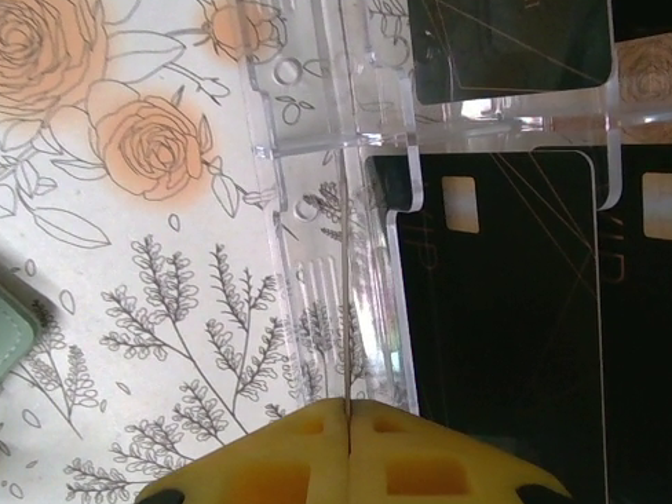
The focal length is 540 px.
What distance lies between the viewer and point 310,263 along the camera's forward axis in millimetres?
153

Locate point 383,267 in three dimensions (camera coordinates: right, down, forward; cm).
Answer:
(1.3, 0.4, 14.4)

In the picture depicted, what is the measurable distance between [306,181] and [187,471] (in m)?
0.091

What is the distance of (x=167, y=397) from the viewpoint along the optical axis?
0.159 metres

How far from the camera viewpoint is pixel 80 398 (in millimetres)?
156

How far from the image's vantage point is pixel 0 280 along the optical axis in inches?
5.73

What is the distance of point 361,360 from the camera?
155 mm

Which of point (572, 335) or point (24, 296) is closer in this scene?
point (572, 335)

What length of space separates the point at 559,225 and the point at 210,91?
95mm

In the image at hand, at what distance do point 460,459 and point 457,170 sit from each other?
0.168 ft

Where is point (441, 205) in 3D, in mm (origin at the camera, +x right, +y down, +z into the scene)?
(21, -9, 105)

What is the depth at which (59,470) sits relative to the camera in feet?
0.526

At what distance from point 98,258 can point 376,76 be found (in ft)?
0.296

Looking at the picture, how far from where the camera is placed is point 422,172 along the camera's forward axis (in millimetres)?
106

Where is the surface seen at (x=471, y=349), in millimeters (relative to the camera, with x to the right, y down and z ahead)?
(27, 19, 109)

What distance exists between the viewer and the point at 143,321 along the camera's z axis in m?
0.152

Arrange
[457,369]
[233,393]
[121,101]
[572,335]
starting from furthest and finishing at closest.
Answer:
[233,393]
[121,101]
[457,369]
[572,335]

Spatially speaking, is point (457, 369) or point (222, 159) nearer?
point (457, 369)

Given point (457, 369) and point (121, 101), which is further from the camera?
point (121, 101)

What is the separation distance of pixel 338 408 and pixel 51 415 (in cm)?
10.9

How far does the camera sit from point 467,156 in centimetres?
9.7

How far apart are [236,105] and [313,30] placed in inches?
1.11

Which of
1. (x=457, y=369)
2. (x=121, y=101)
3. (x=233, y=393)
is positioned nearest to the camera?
(x=457, y=369)
